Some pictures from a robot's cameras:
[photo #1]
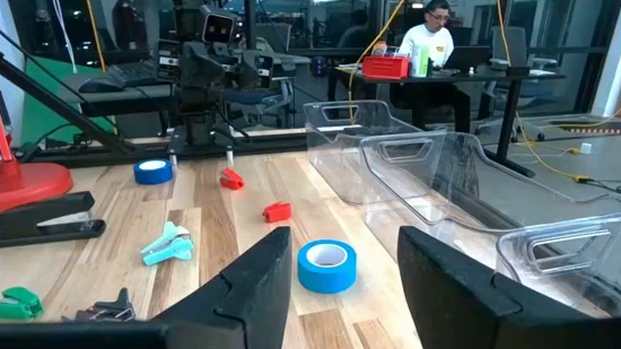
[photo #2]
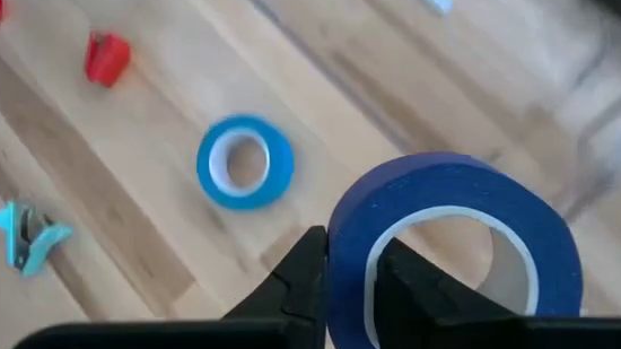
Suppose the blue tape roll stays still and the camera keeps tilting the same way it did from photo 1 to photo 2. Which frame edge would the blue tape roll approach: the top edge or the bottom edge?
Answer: The top edge
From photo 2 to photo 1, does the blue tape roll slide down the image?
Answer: Yes
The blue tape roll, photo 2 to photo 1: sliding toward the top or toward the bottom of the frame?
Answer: Toward the bottom
